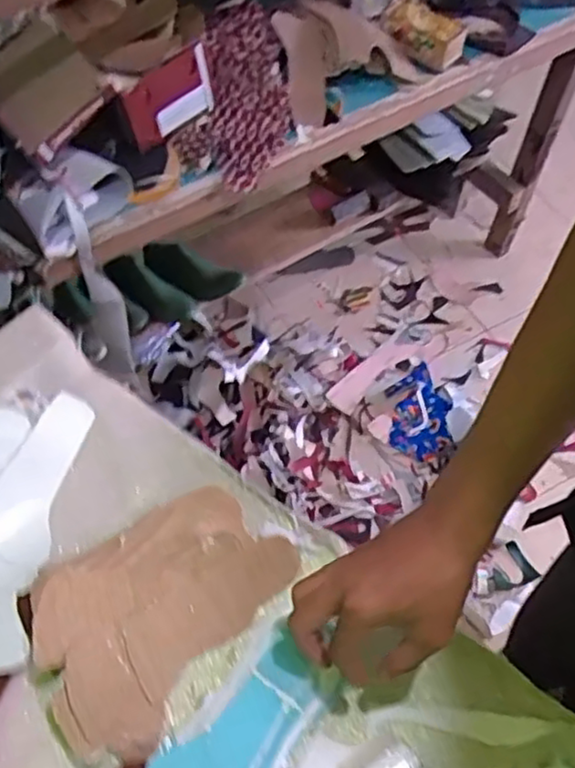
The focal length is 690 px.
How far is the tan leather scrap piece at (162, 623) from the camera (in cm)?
55.5
